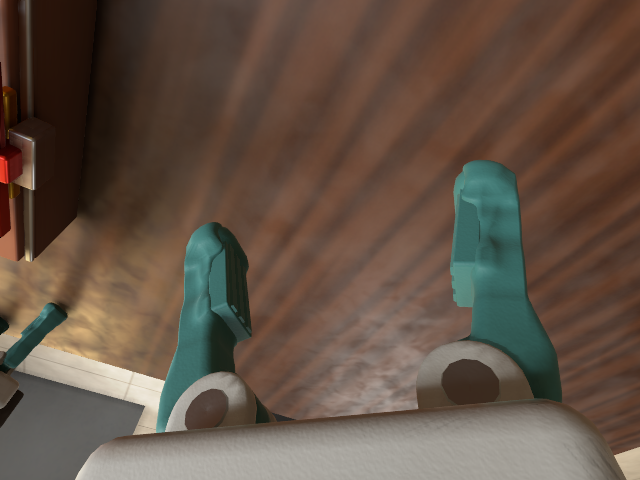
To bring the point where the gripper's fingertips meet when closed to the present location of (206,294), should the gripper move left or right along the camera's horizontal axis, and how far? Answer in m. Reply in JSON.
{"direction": "left", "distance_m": 0.039}

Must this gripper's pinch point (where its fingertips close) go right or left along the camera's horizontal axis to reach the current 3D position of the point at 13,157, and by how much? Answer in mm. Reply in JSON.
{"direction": "left", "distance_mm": 163}

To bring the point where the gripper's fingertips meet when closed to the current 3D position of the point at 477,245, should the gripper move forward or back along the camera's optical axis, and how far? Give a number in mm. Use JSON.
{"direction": "back", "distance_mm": 38}

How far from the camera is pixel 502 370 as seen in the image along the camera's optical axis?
6.1 centimetres

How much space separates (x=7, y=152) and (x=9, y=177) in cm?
1.3

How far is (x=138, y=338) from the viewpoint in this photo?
42.8 cm

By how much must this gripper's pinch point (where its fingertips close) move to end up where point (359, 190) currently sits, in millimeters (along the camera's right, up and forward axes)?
(24, 31, 157)

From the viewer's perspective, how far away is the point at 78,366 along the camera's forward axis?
212.7 centimetres

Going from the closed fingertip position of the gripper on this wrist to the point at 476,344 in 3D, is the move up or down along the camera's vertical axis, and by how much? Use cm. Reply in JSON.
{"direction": "down", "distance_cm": 2.6}

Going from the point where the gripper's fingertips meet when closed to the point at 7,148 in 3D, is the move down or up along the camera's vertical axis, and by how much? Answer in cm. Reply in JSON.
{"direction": "up", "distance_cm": 3.9}

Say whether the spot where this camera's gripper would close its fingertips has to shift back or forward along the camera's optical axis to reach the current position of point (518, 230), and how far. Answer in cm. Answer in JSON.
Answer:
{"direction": "back", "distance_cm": 3.6}

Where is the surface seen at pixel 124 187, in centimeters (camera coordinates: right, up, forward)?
(-15.8, 4.2, 29.1)

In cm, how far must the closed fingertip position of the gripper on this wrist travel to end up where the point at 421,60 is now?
15.0

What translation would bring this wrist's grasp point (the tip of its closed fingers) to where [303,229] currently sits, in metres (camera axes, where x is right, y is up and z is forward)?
(-0.021, 0.002, 0.185)

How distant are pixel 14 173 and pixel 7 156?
12 millimetres

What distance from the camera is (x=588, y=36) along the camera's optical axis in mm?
205

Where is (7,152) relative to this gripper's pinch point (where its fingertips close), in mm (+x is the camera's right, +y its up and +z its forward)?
(-164, 37, 59)

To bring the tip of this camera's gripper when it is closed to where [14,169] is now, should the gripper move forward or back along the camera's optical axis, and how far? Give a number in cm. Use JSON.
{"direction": "forward", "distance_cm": 6.5}

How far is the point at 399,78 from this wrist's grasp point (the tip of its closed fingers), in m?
0.15
